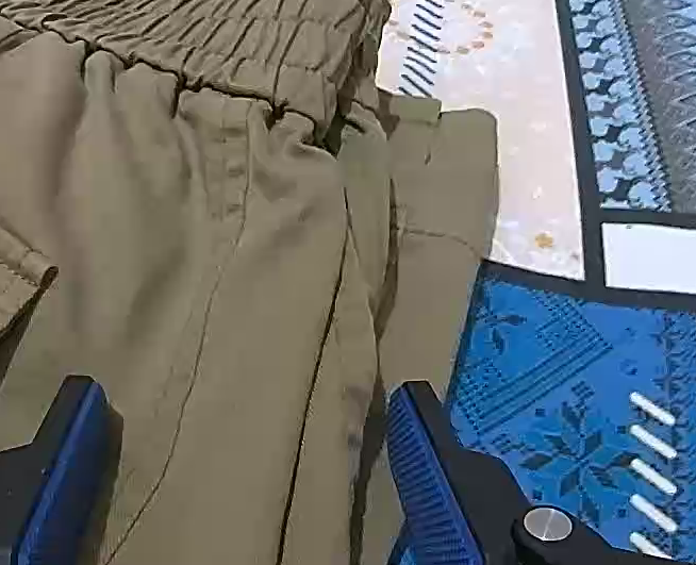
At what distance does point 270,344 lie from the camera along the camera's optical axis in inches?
5.23

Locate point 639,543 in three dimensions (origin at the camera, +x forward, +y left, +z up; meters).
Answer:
(0.136, -0.070, -0.061)

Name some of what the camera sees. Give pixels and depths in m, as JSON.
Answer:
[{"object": "patterned bedspread", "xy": [583, 384], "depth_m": 0.165}]

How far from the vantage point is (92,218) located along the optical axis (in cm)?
14.1

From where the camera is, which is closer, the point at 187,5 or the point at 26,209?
the point at 26,209

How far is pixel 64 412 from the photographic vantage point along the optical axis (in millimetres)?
98

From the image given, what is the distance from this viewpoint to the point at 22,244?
13.3 cm

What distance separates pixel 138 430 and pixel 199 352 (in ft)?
0.067

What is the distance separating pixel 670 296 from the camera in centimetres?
18.4

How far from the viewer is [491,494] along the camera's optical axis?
0.086 m

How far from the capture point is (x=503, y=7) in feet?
0.954

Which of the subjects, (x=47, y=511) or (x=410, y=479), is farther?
(x=410, y=479)

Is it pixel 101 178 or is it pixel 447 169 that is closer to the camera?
pixel 101 178

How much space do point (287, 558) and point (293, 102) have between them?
11.0 centimetres

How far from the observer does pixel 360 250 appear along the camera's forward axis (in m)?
0.154

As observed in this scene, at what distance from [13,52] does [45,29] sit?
15 mm

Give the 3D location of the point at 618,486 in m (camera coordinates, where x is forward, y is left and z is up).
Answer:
(0.146, -0.067, -0.050)
